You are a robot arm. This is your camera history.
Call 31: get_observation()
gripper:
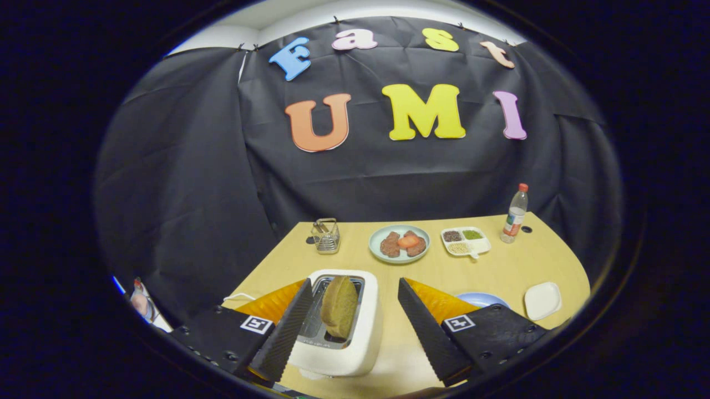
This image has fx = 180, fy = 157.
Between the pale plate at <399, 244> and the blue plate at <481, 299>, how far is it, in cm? 33.3
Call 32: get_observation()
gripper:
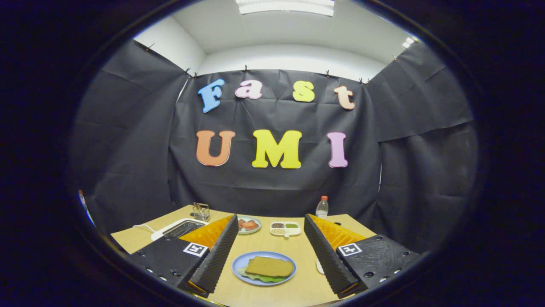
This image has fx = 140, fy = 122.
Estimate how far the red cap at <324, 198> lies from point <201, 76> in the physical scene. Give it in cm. 161.0
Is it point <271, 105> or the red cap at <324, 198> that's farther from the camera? point <271, 105>
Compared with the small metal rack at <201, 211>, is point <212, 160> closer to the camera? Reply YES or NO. NO.
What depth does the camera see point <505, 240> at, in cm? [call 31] 46.4
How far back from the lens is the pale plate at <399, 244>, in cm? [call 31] 55.5
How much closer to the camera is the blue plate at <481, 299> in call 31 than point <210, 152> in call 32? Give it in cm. 68.0
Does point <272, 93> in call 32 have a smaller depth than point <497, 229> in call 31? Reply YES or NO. NO.
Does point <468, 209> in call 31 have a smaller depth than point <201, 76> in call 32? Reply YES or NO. YES.
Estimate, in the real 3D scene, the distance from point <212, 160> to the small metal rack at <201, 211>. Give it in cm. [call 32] 47.3
